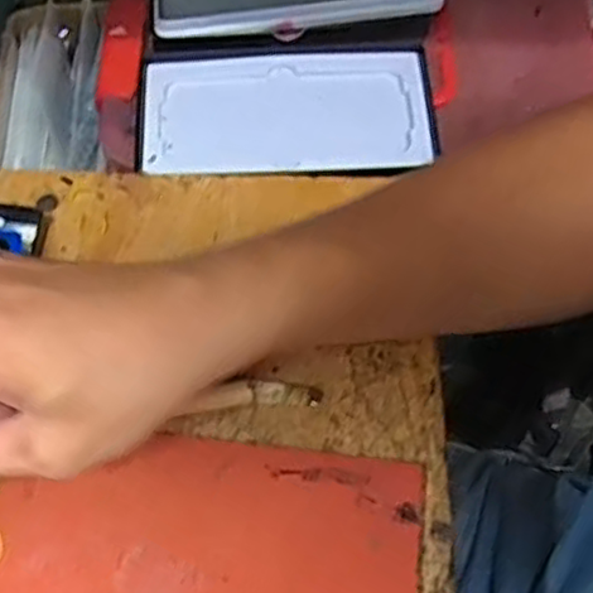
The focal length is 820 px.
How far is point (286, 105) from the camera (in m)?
0.49
